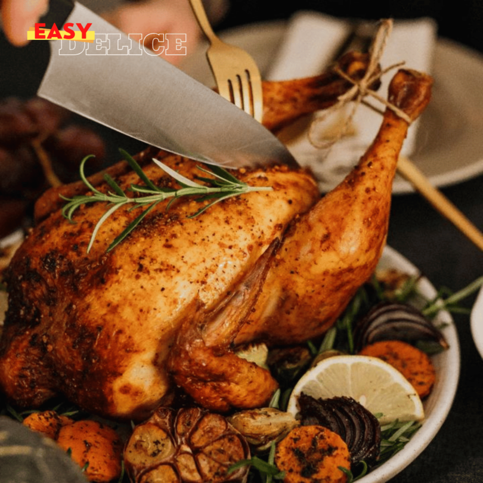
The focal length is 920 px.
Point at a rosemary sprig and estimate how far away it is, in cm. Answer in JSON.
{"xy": [155, 194], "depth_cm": 46.3}
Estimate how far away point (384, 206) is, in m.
0.47
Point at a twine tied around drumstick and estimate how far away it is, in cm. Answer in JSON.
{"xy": [359, 90], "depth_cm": 51.2}
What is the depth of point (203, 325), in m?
0.43
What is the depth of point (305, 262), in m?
0.46
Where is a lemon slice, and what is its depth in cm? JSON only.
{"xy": [362, 386], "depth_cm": 46.3}
